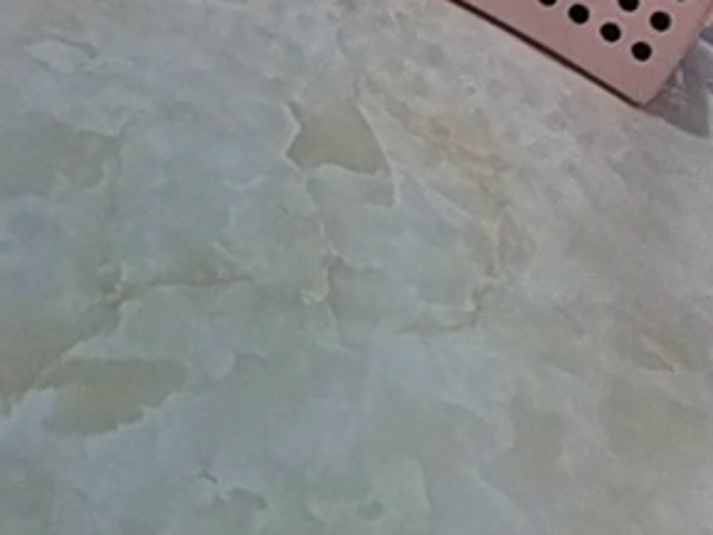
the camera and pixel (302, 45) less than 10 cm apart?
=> no
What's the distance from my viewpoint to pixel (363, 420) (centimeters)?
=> 16.1 cm
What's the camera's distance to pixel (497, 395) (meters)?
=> 0.181 m
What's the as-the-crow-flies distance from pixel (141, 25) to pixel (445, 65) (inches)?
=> 4.3 in
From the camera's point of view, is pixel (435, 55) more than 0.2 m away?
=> yes
